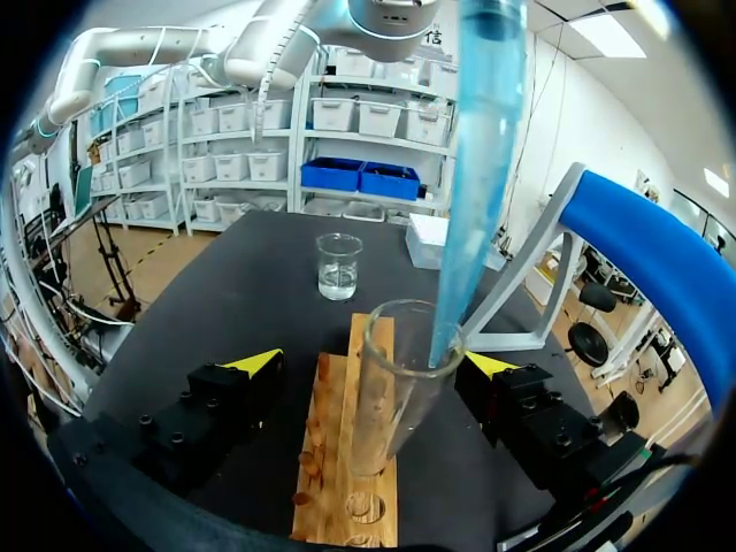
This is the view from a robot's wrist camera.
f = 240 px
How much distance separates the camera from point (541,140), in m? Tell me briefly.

Along the camera's viewing axis, point (541,140) is 1.826 m out.

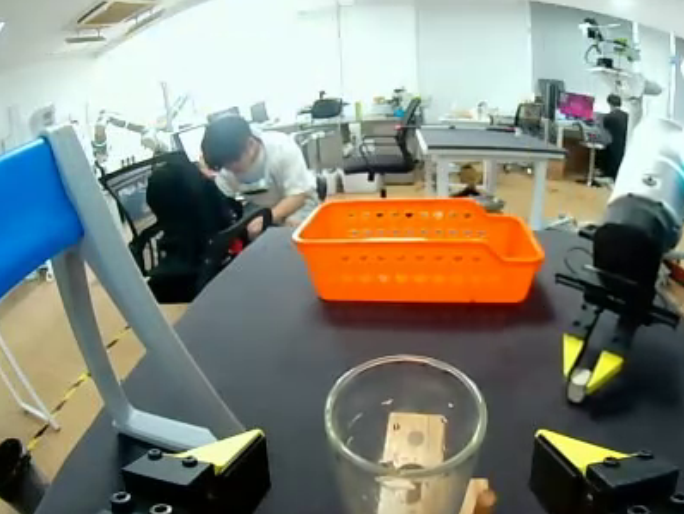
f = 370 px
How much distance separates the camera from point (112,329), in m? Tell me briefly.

Along the camera's viewing axis, point (112,329) is 1.945 m out.

